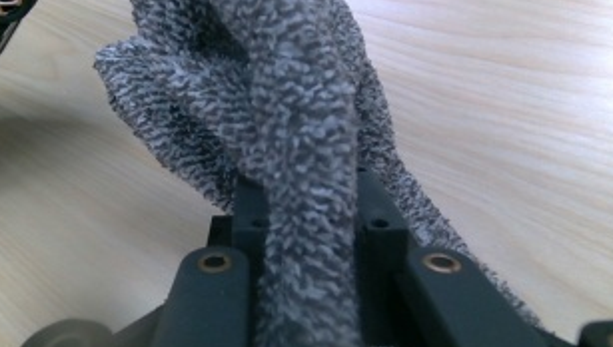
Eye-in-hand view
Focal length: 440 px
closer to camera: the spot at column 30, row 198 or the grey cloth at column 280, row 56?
the grey cloth at column 280, row 56
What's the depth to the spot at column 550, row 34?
212 mm
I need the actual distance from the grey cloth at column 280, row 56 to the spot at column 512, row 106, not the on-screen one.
142 mm
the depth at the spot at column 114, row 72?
118 mm
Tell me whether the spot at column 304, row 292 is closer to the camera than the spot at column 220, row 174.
yes
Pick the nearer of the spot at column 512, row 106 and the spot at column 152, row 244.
the spot at column 152, row 244
